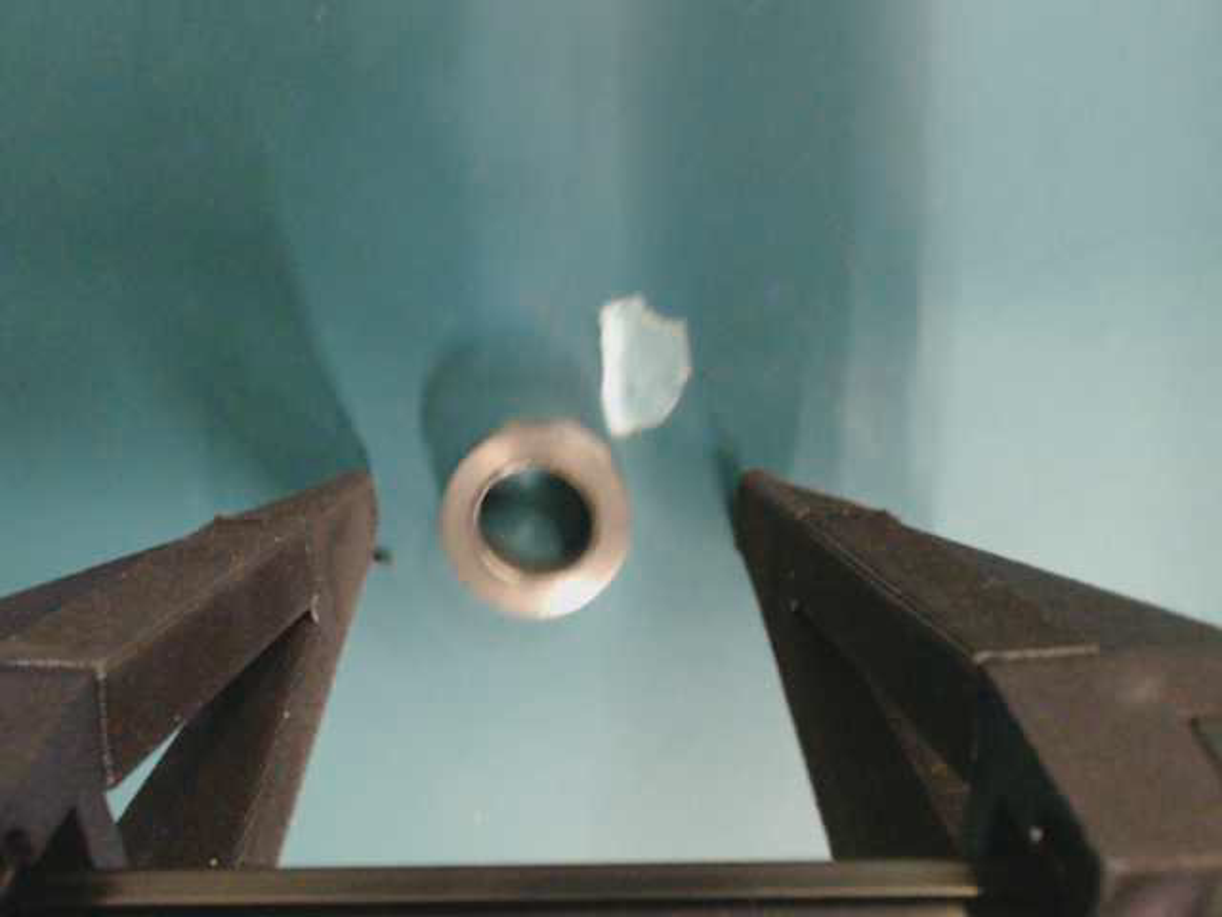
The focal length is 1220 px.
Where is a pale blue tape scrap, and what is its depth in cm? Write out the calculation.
Location: (644, 360)
Endpoints: (644, 298), (647, 428)
Apparent size = sqrt((647 - 644)^2 + (428 - 298)^2) = 130 px
Physical size: about 1.7 cm
Depth = focal length * physical size / apparent size = 1220 * 1.7 / 130 = 16.0 cm
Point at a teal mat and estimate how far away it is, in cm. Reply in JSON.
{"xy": [1033, 287], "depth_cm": 15.3}
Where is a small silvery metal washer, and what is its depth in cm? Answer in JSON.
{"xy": [535, 516], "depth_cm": 15.9}
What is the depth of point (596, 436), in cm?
15.7
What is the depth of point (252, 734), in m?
0.12
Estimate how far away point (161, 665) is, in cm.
9.4
